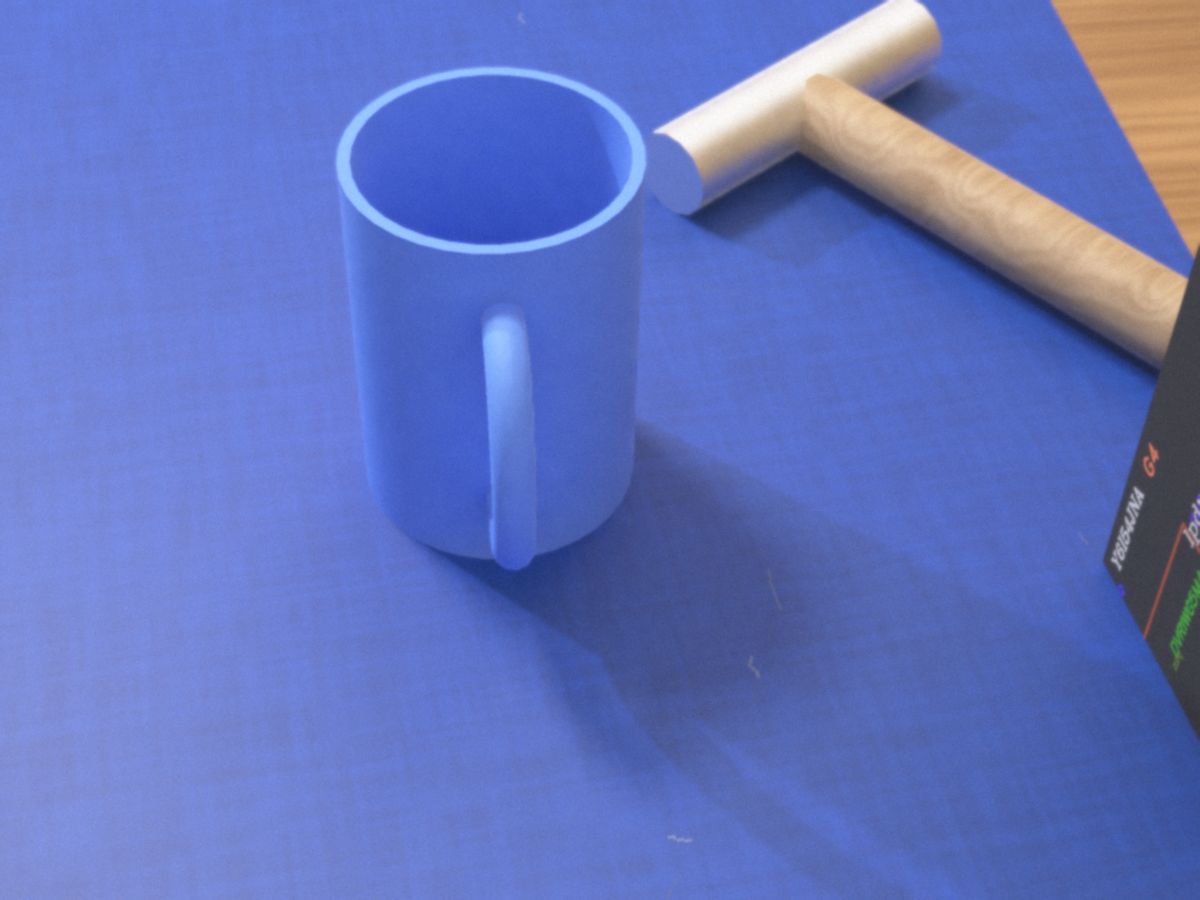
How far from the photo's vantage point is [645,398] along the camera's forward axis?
527mm

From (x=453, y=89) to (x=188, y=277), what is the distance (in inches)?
5.24

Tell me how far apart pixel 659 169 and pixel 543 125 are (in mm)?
114

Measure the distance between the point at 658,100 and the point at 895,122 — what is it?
87mm

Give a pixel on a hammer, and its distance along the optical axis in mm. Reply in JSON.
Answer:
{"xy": [911, 174], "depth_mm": 566}

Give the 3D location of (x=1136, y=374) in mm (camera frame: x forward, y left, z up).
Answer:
(537, -149, 21)

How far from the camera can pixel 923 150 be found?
0.567 meters

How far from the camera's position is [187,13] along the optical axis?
657mm

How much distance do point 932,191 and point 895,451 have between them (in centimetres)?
9.1

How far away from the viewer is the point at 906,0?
0.621 m

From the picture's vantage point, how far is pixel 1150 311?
1.717ft

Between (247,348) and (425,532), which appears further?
(247,348)

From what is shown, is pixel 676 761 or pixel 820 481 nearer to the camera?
pixel 676 761

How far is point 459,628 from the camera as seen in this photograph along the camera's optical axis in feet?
1.537

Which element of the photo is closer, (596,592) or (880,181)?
(596,592)

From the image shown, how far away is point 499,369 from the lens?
41.1 centimetres

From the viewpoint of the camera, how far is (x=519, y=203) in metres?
0.489

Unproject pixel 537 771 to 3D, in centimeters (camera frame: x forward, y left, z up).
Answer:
(43.9, 1.4, -7.3)
